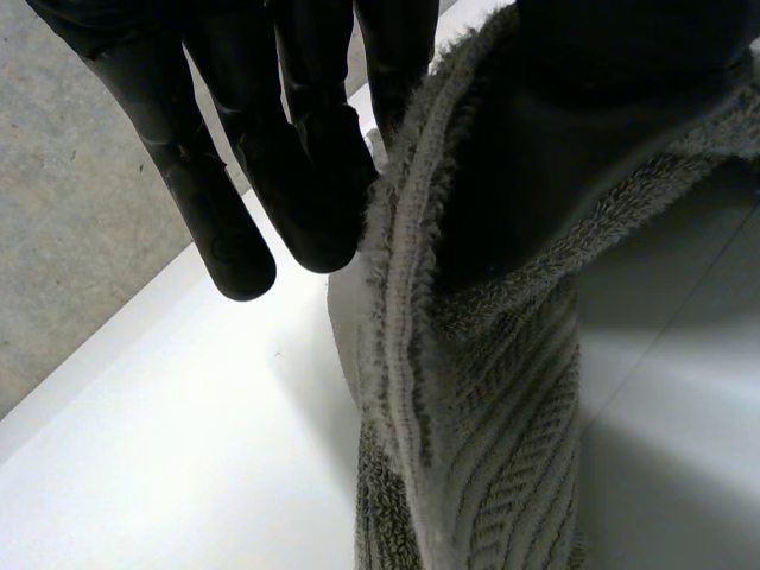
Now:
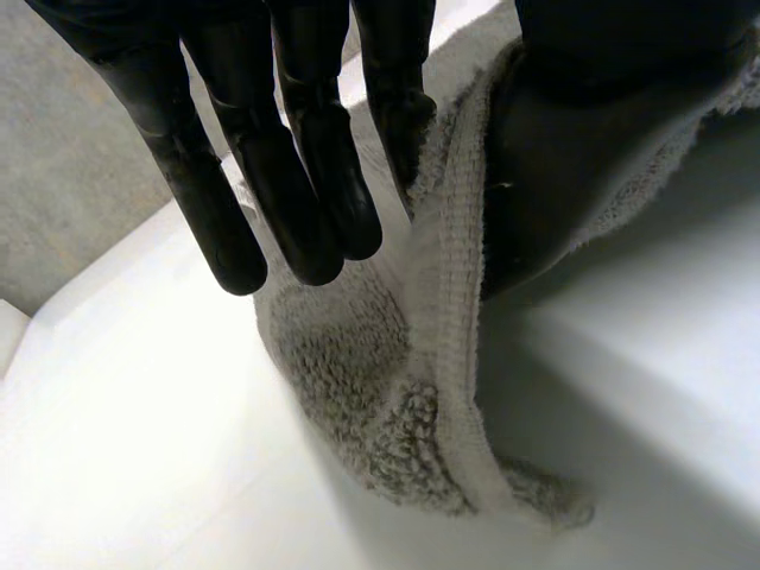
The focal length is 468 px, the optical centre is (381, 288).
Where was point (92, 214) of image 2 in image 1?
[37, 327]
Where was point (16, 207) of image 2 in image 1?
out of view
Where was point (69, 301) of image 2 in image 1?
[10, 436]
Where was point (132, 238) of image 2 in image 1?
[86, 349]
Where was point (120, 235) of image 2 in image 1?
[73, 347]
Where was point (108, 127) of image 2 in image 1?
[50, 230]
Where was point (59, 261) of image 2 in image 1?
[1, 386]
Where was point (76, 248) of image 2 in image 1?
[21, 368]
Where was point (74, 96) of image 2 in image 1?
[8, 202]
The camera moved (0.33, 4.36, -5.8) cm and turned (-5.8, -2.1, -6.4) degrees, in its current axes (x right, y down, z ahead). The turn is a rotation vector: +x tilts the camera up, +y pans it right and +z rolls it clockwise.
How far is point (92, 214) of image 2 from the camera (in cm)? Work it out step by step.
Same point in image 1: (37, 327)
Lens distortion: small
With the camera's turn undone = (37, 327) rotated by (5.8, 2.1, 6.4) degrees = (63, 243)
Parallax in x = 63 - 92 = -29 px
Pixels from centre = 63 - 381 = -318 px
Depth = (focal length × move right - pixels from centre × move ahead) / parallax = (468 × 0.33 - (-318) × (-5.8)) / (-29) = (154.44 - 1844.4) / (-29) = -1689.96 / (-29) = 58.3 cm
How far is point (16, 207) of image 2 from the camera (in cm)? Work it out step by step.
Same point in image 1: out of view, so can't triangulate
Depth ≈ 55.3 cm
